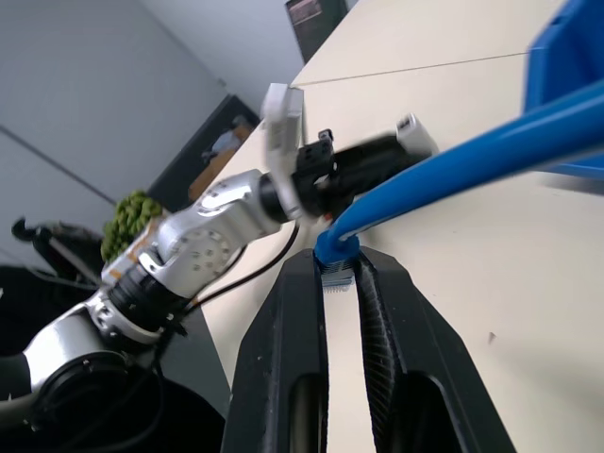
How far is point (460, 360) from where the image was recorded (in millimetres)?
62

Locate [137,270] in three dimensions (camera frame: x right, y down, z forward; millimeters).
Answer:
(-132, 36, 307)

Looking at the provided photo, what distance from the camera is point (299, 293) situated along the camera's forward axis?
73 mm

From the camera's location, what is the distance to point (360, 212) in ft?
0.22

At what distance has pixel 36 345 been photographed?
0.29 meters

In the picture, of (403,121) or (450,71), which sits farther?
(450,71)

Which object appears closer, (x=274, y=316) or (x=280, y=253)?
(x=274, y=316)

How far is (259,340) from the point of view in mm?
65

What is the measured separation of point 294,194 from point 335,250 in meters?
0.20

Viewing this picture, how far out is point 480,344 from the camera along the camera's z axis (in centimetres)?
20.3

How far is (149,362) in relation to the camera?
0.33m

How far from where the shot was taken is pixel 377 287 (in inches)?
2.93

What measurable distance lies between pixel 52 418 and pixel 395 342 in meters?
0.30

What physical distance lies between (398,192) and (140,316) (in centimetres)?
29.9

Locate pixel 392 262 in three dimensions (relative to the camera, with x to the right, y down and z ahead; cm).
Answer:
(2.2, 0.8, 8.5)

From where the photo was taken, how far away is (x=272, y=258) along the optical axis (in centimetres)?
39.2

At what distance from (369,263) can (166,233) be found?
0.815ft

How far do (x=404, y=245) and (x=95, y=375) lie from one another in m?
0.25

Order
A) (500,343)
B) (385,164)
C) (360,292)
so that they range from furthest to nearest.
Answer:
(385,164) > (500,343) > (360,292)

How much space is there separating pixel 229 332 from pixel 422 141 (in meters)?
0.25

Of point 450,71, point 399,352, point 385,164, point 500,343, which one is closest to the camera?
point 399,352

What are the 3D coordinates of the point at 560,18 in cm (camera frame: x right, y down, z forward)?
(14.2, -11.3, 19.9)
